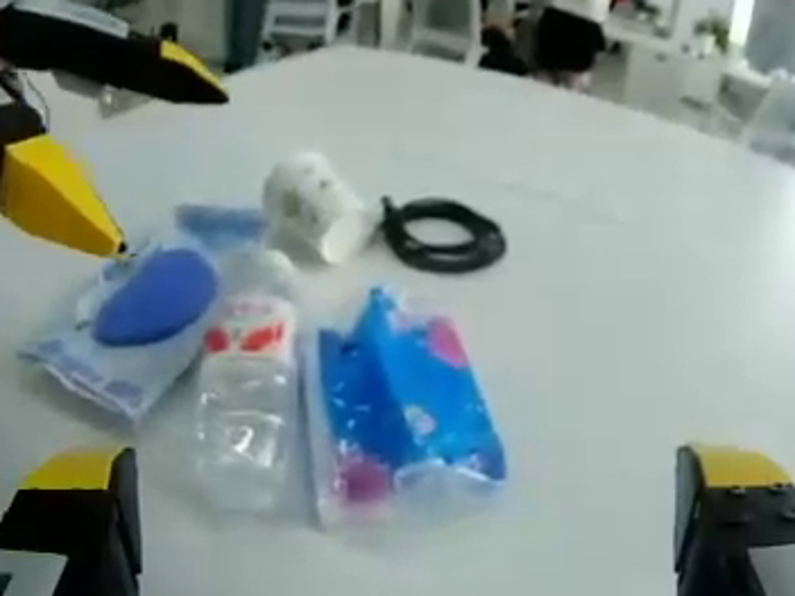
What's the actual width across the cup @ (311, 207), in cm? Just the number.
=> 6.4
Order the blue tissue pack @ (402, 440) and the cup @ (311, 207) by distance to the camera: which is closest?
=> blue tissue pack
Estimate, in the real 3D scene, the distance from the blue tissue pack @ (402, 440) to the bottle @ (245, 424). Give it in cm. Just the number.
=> 7.6
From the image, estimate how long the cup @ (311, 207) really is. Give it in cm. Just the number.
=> 10.2
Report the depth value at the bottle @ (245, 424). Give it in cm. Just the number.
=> 21.3
